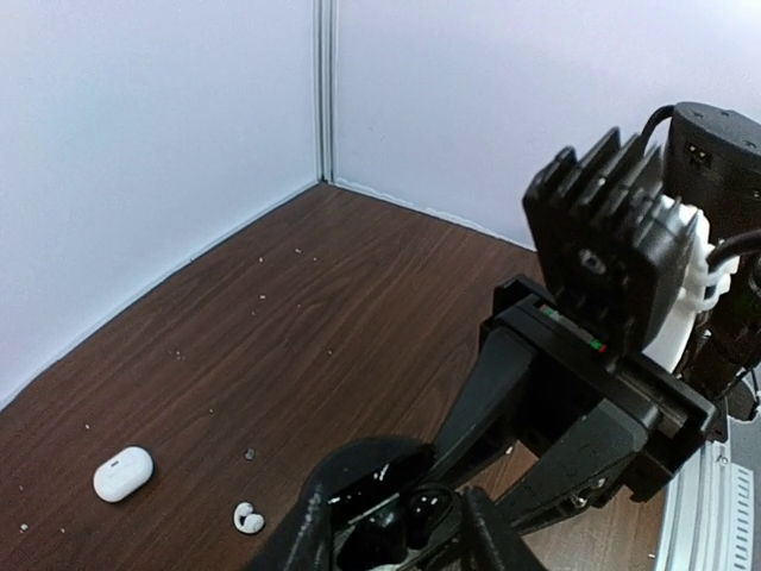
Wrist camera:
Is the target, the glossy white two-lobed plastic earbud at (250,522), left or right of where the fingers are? Left.
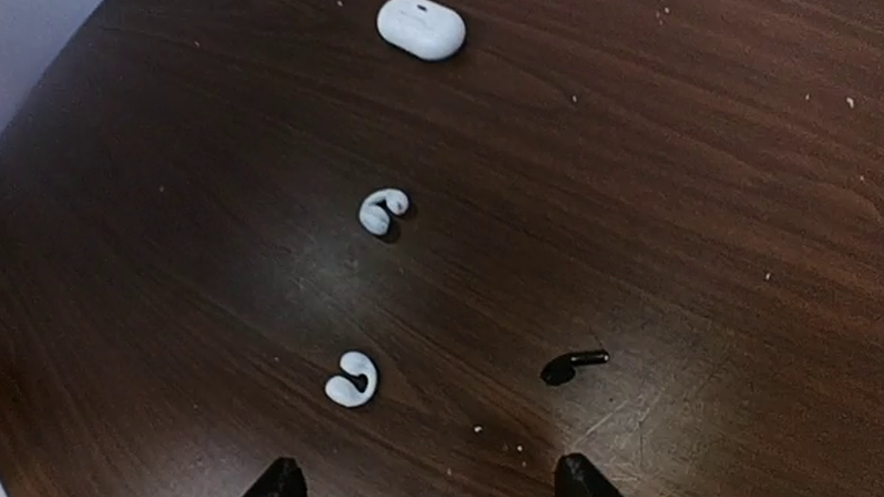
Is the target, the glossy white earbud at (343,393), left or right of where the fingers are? Left.
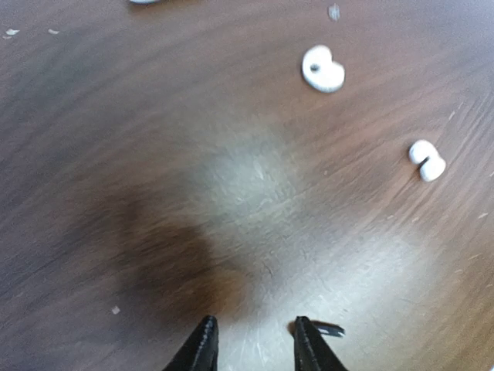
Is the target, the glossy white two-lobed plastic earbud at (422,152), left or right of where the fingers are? Right.
